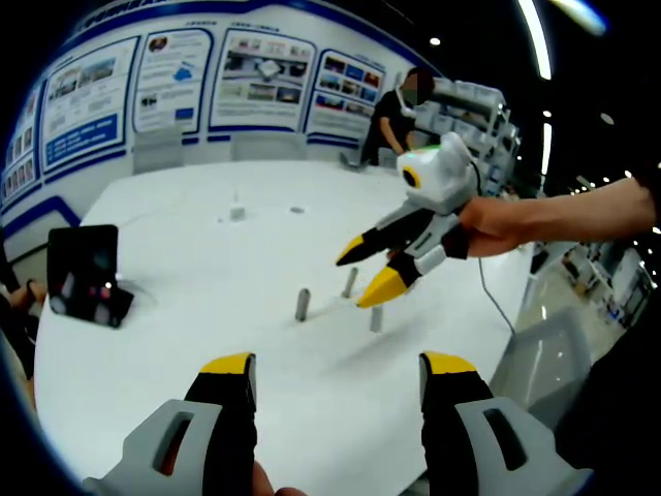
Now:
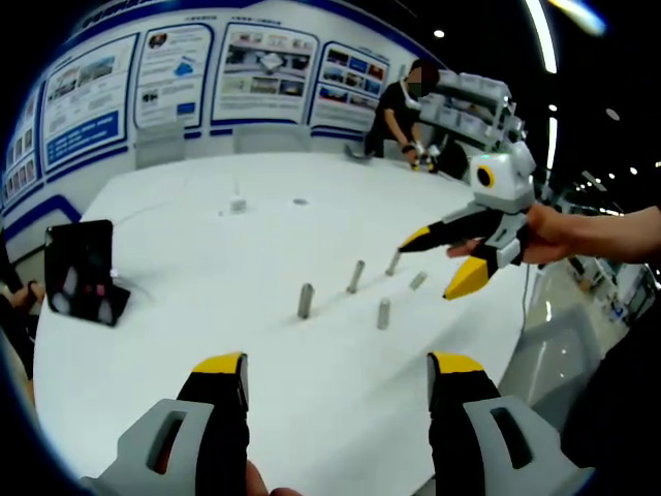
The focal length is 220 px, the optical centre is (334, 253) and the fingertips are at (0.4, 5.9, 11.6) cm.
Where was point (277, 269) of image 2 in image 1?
[275, 274]
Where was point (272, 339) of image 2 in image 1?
[272, 340]
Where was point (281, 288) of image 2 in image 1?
[279, 292]
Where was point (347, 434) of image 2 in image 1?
[345, 431]
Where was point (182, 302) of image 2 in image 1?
[184, 305]
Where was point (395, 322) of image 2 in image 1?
[388, 324]
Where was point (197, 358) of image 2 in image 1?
[200, 358]
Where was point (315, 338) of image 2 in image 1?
[313, 340]
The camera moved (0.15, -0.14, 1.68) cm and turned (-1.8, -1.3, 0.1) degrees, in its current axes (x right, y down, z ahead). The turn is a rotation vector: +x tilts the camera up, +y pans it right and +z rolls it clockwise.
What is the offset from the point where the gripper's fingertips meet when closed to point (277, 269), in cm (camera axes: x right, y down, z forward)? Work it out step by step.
Same point in image 1: (275, 274)
Lens distortion: small
Without the rotation = (275, 274) rotated by (1.8, 1.3, -0.1) degrees = (280, 267)
Parallax in x = 280 - 277 = 3 px, too small to triangulate
Depth ≈ 35.0 cm
Right of the camera ≈ -9.3 cm
Down from the camera ≈ 2.6 cm
Offset = (right, down, depth) - fingertips = (-9.3, 2.6, 35.0) - (0.4, 5.9, 11.6) = (-9.7, -3.3, 23.4) cm
Is that point where the fingertips would close? no
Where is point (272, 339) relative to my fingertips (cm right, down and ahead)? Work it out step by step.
Same point in image 1: (272, 340)
Lens distortion: small
Without the rotation = (272, 340) rotated by (1.8, 1.3, -0.1) degrees = (278, 332)
Parallax in y = 332 - 339 = -7 px, too small to triangulate
Depth ≈ 24.8 cm
Right of the camera ≈ -7.6 cm
Down from the camera ≈ 10.6 cm
Offset = (right, down, depth) - fingertips = (-7.6, 10.6, 24.8) - (0.4, 5.9, 11.6) = (-8.0, 4.7, 13.2) cm
Is that point where the fingertips would close? no
